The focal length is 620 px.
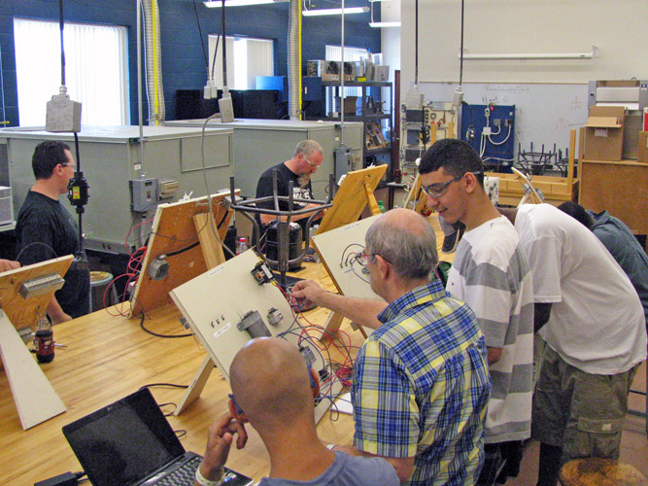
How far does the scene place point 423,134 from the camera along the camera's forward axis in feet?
20.0

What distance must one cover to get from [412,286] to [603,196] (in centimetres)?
531

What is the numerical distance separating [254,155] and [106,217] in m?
1.77

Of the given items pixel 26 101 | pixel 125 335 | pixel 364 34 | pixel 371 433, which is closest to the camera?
pixel 371 433

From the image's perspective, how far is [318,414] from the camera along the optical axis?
207 cm

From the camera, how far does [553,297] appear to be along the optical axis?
1.95 metres

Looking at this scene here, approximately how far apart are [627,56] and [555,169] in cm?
161

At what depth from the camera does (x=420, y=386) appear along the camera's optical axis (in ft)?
4.16

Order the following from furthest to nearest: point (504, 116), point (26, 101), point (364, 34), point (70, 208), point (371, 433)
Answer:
point (364, 34)
point (504, 116)
point (26, 101)
point (70, 208)
point (371, 433)

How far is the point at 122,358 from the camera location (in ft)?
8.05

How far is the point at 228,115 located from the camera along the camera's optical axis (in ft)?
9.73

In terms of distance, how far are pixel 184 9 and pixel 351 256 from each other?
717 centimetres

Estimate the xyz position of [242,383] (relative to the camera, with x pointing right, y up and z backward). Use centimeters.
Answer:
(-15, -25, -112)

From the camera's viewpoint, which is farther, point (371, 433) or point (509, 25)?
point (509, 25)

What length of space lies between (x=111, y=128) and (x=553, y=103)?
5567mm

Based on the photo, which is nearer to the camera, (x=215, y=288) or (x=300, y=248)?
(x=215, y=288)

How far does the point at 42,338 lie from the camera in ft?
7.70

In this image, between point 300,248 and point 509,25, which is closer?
point 300,248

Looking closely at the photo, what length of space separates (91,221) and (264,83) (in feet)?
20.7

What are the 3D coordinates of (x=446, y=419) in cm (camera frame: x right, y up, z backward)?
(26, -37, -132)

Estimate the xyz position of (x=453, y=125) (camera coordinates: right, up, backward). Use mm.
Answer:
(1363, 1235, -6586)

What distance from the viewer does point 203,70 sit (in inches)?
359

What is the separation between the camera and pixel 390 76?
13.6 meters
